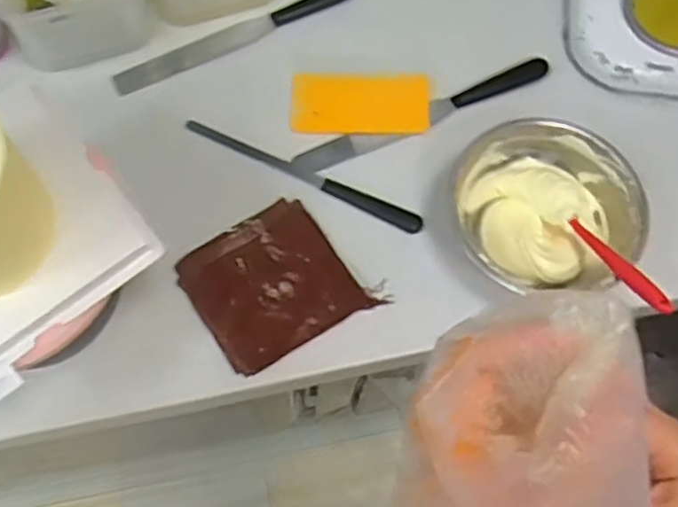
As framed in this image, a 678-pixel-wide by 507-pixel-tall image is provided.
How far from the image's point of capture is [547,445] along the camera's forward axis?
0.241 metres

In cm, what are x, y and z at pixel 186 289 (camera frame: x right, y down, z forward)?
(-15.6, 3.7, 71.1)

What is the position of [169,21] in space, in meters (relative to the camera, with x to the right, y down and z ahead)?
(-0.201, -0.274, 0.818)

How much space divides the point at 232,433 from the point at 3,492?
0.458 m

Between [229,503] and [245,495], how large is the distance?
1.40 inches

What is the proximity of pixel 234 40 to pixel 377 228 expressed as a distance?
294 millimetres

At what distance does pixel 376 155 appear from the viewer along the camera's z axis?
78.7cm

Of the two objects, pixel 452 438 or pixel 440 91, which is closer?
pixel 452 438

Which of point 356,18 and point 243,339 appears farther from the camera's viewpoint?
point 356,18

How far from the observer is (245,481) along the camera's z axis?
1.341 meters

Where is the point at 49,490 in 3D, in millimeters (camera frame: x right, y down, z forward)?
(-565, 463, 1346)

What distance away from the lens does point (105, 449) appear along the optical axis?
136.4 centimetres

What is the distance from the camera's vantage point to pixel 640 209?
700mm

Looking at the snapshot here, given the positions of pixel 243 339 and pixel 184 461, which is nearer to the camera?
pixel 243 339

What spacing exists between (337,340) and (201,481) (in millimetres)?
787

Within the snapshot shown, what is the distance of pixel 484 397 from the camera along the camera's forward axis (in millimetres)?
291

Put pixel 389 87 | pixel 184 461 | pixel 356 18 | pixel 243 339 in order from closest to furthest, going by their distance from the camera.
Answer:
pixel 243 339
pixel 389 87
pixel 356 18
pixel 184 461

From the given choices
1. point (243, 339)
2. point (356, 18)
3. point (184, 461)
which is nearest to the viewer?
point (243, 339)

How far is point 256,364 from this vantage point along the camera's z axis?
0.681 m

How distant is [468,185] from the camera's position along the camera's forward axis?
73.2 cm

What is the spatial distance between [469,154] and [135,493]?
0.999 m

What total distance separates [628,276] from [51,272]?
1.689 feet

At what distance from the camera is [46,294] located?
0.580 meters
